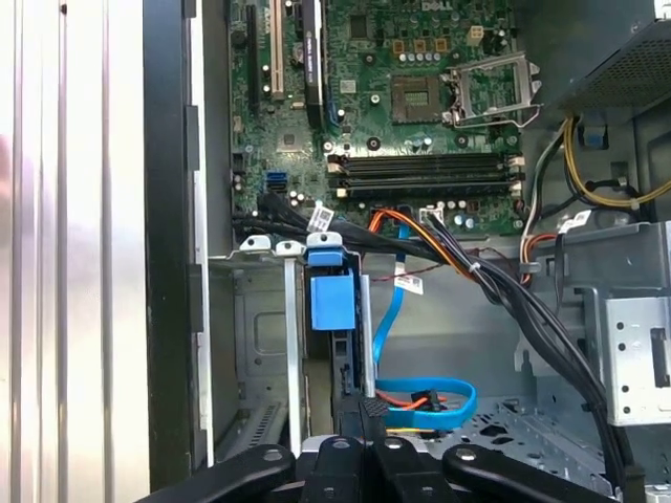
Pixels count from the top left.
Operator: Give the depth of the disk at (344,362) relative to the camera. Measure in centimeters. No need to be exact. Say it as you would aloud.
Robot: Twenty-one centimetres
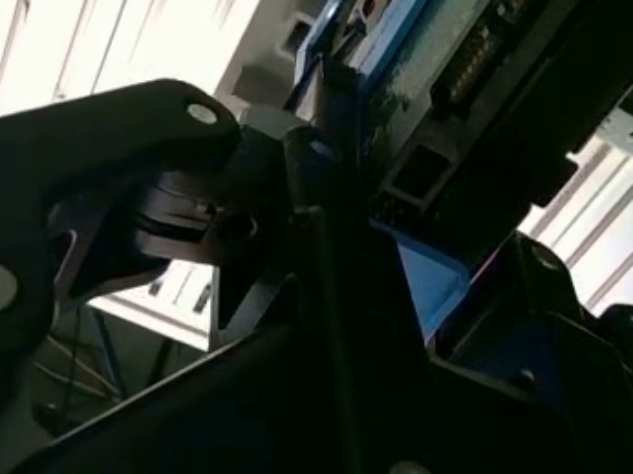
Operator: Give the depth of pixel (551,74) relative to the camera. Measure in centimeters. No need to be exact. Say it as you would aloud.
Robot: Eleven centimetres
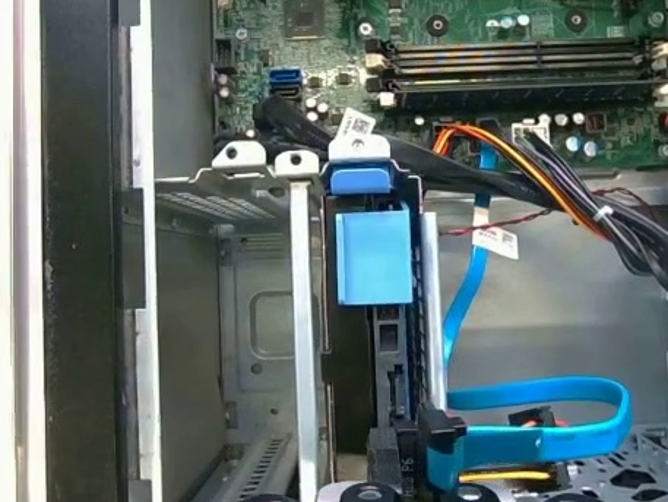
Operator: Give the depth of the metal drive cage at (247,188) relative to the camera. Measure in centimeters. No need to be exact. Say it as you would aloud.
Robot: Twenty centimetres
